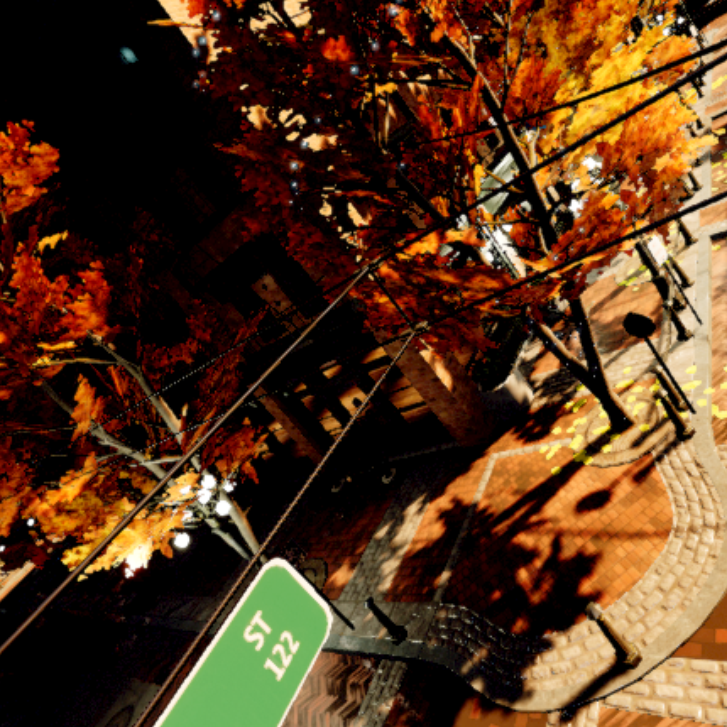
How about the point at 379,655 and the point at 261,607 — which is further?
the point at 379,655

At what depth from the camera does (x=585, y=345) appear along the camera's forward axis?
28.4 feet

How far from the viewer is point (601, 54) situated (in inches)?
416

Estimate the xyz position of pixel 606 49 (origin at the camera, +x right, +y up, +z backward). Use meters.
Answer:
(5.11, 6.60, -10.51)

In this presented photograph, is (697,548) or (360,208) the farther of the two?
(360,208)

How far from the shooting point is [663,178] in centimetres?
637

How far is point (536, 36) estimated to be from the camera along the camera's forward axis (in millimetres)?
10542

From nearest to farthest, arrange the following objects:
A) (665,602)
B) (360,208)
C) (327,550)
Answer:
1. (665,602)
2. (360,208)
3. (327,550)

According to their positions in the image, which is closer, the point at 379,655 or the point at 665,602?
the point at 665,602

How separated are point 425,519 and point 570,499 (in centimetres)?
321

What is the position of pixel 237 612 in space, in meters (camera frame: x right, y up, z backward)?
(-0.53, -1.05, -2.47)

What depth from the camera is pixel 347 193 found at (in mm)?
8190

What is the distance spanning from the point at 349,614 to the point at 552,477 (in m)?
4.43

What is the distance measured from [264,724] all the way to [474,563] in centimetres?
736

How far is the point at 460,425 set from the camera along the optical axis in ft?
38.7

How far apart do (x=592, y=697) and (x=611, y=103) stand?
7487mm

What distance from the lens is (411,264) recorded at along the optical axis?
908 cm

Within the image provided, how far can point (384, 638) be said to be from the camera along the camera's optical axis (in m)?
9.27

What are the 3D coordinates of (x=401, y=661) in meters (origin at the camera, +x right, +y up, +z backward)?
(0.62, -4.53, -8.84)

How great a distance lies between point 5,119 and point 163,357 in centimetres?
769

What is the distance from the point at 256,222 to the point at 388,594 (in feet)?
22.5

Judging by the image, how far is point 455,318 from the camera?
311 inches

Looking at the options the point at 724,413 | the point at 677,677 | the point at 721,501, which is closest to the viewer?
the point at 677,677
